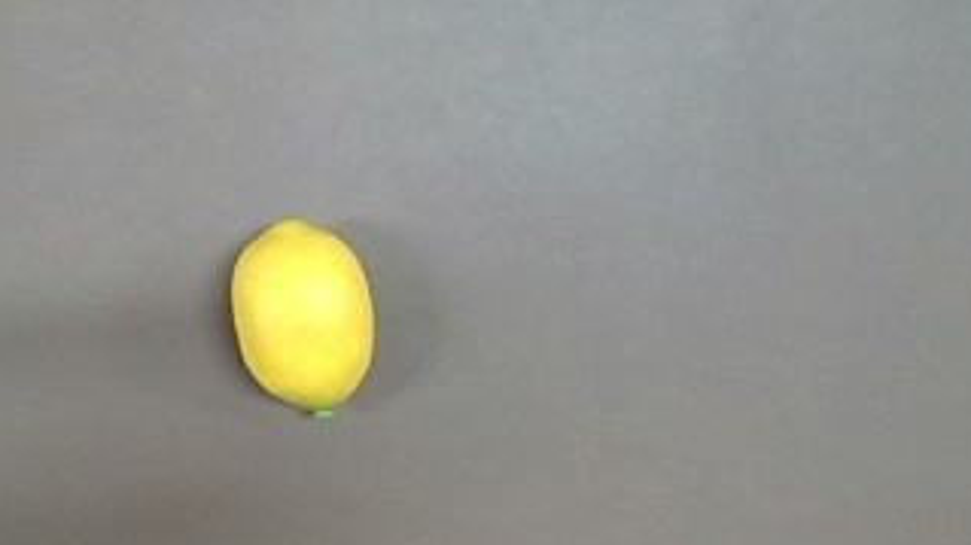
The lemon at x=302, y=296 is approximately 6.0 cm in width.
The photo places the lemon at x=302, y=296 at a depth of 50.4 cm.
